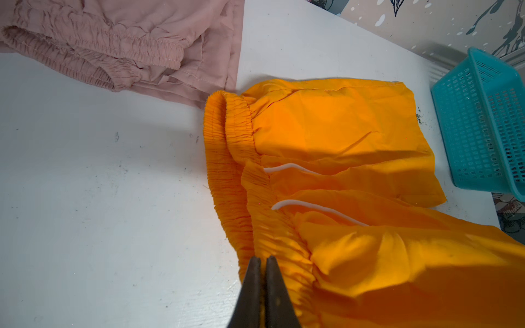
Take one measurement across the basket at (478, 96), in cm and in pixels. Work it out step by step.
True span ≈ 32.4 cm
Opposite edges: (478, 49), (478, 190)
Apparent span = 190 − 49 = 141 px
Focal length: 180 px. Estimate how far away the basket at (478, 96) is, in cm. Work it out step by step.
Depth = focal length × true span / apparent span = 180 × 32.4 / 141 = 41.4 cm
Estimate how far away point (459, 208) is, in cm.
46.6
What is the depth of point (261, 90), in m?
0.305
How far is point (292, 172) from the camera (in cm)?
27.6
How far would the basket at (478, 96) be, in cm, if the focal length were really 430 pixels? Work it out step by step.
Depth = focal length × true span / apparent span = 430 × 32.4 / 141 = 98.8 cm
